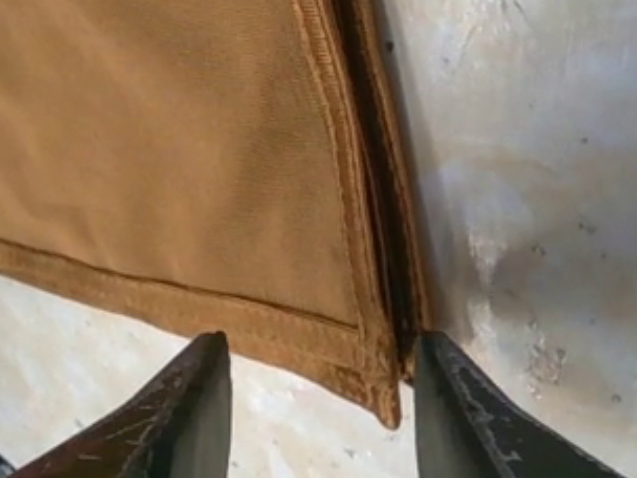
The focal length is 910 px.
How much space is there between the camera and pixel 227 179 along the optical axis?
17.2 cm

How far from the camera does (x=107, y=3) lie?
0.172 m

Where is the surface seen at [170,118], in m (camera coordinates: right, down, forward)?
(-0.028, -0.023, 0.176)

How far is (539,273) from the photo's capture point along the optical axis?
0.137 m

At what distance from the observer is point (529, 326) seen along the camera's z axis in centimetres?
14.5

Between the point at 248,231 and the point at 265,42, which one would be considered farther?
the point at 248,231

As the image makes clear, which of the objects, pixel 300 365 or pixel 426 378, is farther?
pixel 300 365

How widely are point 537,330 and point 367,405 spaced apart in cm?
4.3

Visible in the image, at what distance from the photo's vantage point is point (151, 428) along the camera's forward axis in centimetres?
10.0

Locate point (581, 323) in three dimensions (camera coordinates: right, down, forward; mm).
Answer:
(40, 13, 137)

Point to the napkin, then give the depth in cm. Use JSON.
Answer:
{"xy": [66, 30], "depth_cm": 18.6}

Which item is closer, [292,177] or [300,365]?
[292,177]

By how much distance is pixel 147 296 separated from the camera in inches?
8.53

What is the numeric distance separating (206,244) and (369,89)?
64mm

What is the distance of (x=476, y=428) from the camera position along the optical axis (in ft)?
0.326

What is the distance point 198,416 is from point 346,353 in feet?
0.212

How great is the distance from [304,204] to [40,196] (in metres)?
0.099

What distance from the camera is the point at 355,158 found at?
142 millimetres
